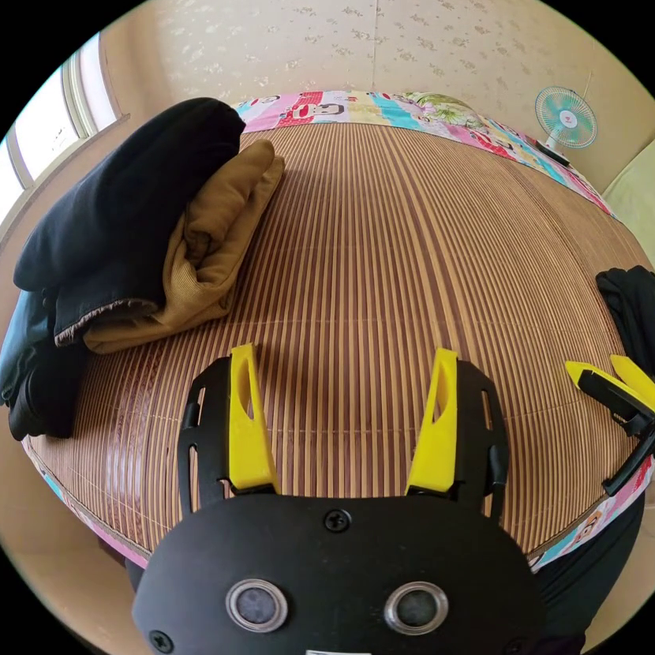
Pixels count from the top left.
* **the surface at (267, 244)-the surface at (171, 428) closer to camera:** surface at (171, 428)
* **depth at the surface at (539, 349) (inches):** 6.0
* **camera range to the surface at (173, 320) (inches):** 6.4
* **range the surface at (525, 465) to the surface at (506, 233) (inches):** 11.5
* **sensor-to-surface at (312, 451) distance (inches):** 5.3
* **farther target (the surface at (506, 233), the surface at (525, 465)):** surface at (506, 233)
